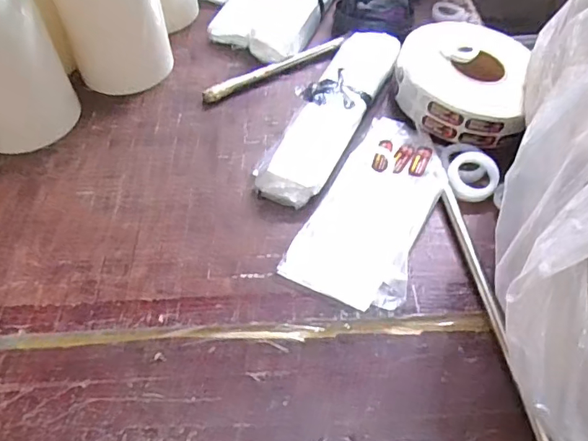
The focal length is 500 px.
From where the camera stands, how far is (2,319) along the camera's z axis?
19.11 inches

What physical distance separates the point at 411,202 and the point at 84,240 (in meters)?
0.373

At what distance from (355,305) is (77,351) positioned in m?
0.273

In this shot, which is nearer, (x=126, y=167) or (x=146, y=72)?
(x=126, y=167)

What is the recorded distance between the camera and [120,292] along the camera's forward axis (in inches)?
19.95

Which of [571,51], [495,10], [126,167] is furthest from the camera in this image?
[495,10]

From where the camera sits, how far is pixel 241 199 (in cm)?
58.5

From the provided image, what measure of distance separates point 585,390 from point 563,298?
5.7 cm

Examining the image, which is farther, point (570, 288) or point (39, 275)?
point (39, 275)

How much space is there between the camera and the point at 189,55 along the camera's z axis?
0.751m

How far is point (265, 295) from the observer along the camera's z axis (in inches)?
20.13

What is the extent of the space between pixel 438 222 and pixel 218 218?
25.4 centimetres

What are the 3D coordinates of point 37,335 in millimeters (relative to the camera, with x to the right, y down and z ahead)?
(-248, 111, 480)

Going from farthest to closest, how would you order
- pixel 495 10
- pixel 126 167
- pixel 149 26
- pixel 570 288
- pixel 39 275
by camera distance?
pixel 495 10 → pixel 149 26 → pixel 126 167 → pixel 39 275 → pixel 570 288

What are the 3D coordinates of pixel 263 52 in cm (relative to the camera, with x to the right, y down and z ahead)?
(-4.6, -24.7, 72.9)

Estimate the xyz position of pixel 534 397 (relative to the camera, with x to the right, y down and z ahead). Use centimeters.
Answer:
(14.6, 10.7, 30.1)

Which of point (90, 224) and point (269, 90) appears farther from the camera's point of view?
point (269, 90)

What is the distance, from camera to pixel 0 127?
58.8 cm

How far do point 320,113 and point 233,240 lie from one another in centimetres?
19.7

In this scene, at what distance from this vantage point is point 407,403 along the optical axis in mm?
451

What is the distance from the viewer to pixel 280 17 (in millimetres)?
753

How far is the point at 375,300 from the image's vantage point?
505 millimetres

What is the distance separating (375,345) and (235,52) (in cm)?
49.9
